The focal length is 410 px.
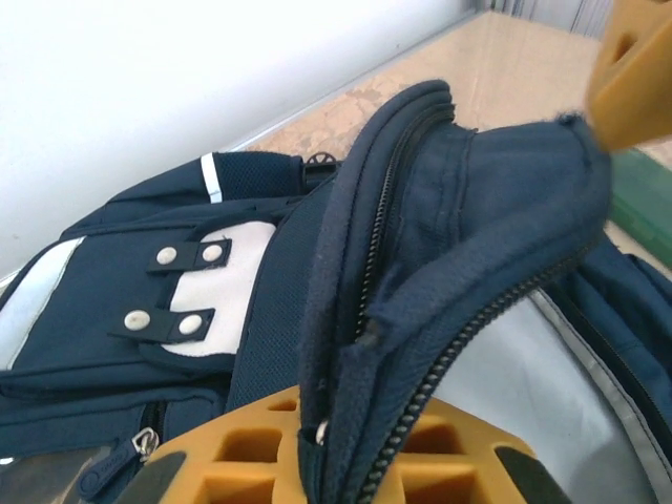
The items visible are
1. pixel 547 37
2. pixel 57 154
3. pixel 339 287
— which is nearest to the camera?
pixel 339 287

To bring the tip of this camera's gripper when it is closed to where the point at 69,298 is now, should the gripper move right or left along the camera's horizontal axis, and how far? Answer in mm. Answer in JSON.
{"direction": "left", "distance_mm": 171}

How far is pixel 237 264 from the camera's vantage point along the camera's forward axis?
270 millimetres

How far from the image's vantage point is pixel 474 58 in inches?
22.72

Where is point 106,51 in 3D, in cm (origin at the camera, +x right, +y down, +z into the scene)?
(-21.9, -19.4, 39.5)

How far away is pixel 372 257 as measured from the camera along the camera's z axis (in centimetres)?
7.2

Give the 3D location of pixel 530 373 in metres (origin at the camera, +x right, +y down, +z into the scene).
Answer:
(0.116, 0.071, 0.238)

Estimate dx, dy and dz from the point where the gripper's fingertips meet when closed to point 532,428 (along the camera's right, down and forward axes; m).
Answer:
(0.107, 0.062, 0.129)

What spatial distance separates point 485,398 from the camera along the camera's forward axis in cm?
23.1

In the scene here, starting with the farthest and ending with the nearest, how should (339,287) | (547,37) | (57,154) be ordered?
(547,37)
(57,154)
(339,287)

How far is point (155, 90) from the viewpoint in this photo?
1.477 ft

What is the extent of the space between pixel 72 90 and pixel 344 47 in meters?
0.378

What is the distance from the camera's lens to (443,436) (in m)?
0.069

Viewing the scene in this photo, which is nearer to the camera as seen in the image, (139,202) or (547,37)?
(139,202)

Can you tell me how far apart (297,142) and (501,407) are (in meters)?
0.354

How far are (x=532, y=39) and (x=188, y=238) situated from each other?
589 mm

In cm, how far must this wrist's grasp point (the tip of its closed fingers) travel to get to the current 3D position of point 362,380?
4.0

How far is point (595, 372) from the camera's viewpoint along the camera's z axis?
9.08 inches

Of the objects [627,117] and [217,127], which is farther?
[217,127]

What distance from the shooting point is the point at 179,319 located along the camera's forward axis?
0.236 meters

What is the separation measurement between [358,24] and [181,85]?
29.3 cm

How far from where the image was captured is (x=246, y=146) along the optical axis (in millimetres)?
482

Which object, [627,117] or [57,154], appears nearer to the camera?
[627,117]

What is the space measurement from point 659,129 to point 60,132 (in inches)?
18.75

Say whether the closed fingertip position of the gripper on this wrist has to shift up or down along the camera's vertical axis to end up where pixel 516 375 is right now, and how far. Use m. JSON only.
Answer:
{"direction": "down", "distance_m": 0.037}

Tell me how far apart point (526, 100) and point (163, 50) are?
0.424 meters

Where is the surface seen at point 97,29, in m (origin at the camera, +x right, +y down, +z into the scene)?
(-0.220, -0.207, 0.380)
